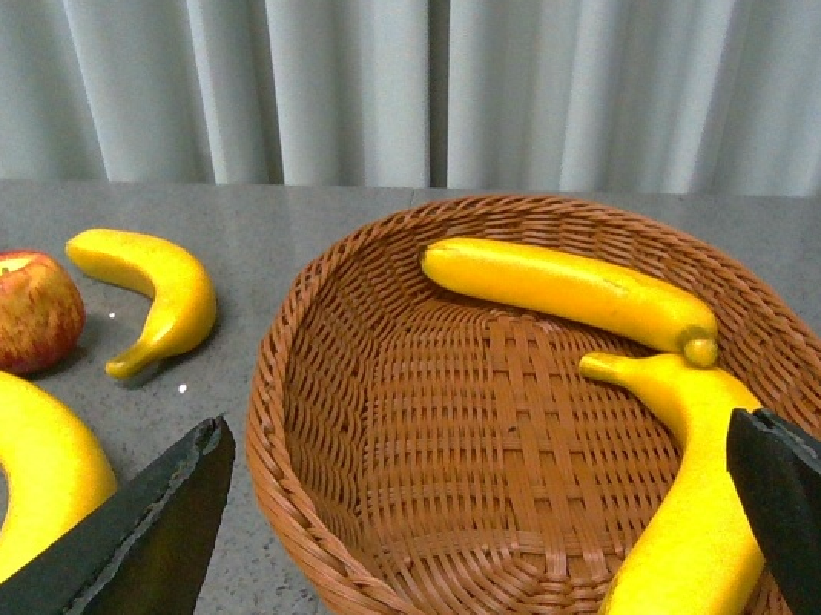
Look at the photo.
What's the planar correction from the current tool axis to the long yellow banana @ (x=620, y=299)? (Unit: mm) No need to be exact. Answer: 108 mm to the right, 106 mm down
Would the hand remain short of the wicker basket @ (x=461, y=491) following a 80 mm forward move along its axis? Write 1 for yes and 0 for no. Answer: 1
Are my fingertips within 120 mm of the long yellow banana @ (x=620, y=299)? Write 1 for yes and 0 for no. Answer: 0
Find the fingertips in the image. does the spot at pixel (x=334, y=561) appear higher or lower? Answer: Lower
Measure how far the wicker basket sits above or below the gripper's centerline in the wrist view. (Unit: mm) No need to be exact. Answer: 145 mm down
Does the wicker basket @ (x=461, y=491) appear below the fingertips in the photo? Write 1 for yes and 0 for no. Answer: 1
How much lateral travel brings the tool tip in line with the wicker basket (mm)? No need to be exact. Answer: 13 mm to the right
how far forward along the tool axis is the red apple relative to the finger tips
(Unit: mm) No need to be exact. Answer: Approx. 209 mm
